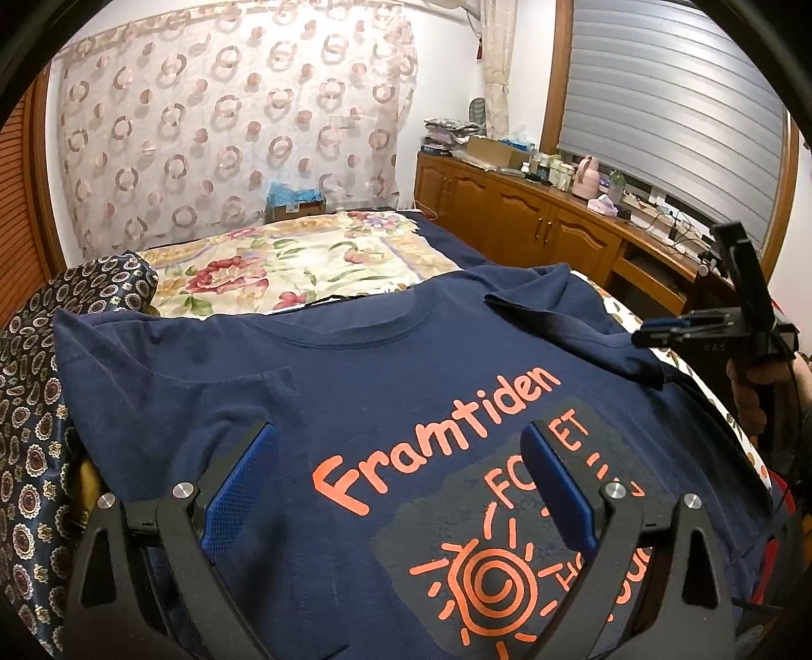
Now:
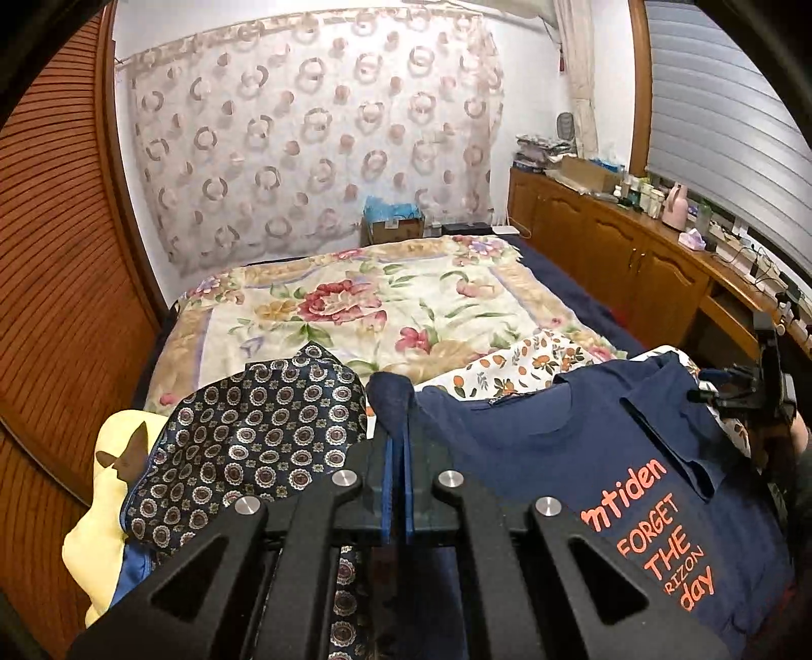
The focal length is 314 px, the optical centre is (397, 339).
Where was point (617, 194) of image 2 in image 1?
[525, 170]
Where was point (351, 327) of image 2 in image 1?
[232, 295]
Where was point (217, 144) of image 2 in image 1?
[132, 134]
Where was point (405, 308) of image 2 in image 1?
[288, 276]
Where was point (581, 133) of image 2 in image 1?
[492, 116]
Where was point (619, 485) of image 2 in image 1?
[483, 395]
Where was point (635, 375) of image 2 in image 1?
[508, 282]
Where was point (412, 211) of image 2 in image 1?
[315, 196]
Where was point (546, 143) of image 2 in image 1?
[454, 125]
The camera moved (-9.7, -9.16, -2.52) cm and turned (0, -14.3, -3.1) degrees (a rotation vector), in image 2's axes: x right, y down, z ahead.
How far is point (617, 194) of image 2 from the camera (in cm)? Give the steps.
In image 1: (525, 170)
Lens distortion: too large to triangulate
Estimated depth ≈ 118.4 cm
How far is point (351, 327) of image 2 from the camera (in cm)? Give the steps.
In image 1: (232, 295)
Lens distortion: too large to triangulate
Estimated depth ≈ 77.4 cm
